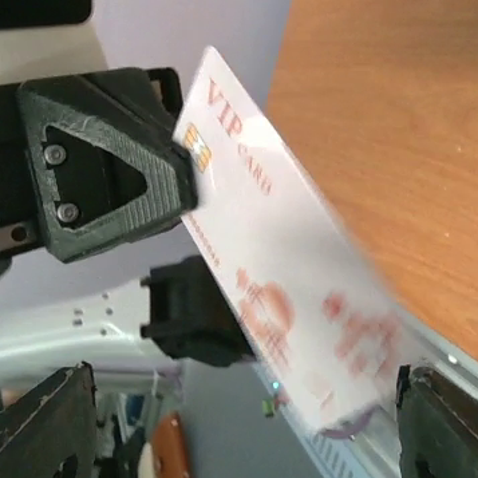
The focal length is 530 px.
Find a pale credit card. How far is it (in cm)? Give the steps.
Location: (322, 319)
Edge pixels: (184, 105), (375, 402)
Size in the image = sqrt((375 - 184)^2 + (402 - 105)^2) = 353 px
Real size ≈ 8.4 cm
Depth = focal length * real size / size in the image = 530 * 8.4 / 353 = 12.6 cm
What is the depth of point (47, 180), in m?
0.183
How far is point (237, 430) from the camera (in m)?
0.613
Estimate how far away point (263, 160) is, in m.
0.119
